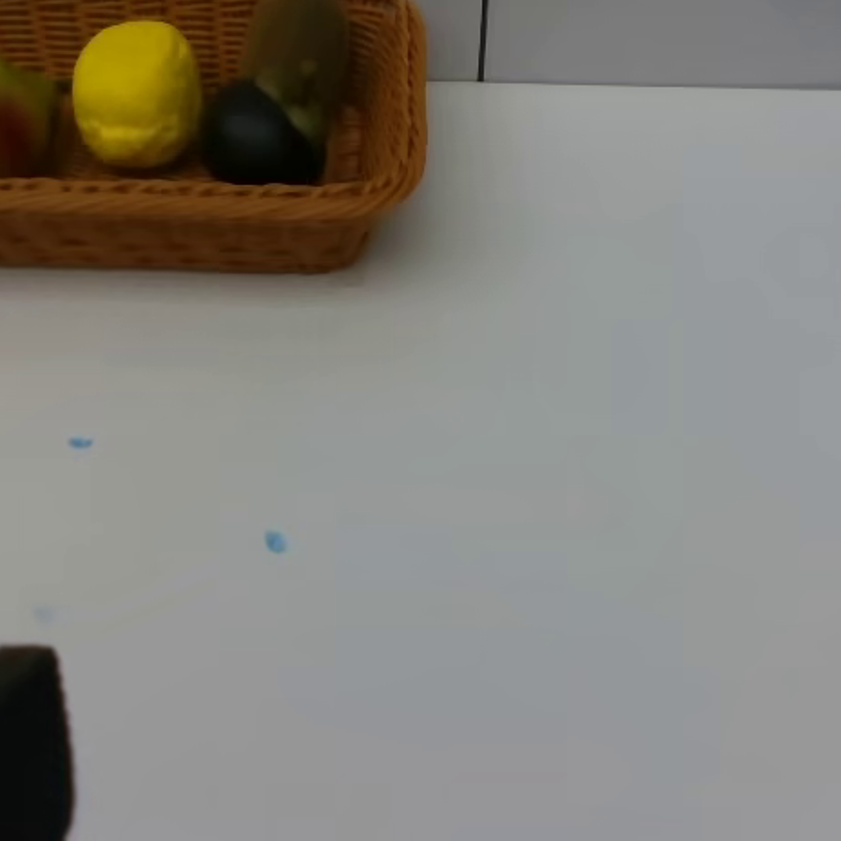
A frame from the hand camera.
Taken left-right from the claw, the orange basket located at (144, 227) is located 14.6 cm left.
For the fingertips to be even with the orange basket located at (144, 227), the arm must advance 40.3 cm.
